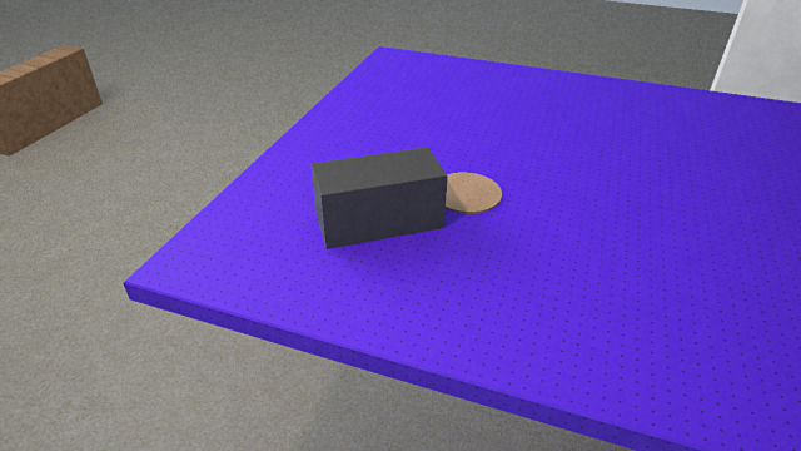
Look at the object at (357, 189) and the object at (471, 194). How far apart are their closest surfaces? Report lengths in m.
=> 0.009 m
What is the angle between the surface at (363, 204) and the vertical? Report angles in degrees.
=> 0 degrees
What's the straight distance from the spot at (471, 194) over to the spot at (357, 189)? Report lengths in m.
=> 0.188 m
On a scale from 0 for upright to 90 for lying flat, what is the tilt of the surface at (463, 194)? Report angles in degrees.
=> 90 degrees
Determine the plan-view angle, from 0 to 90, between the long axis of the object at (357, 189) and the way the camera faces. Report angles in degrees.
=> 73 degrees
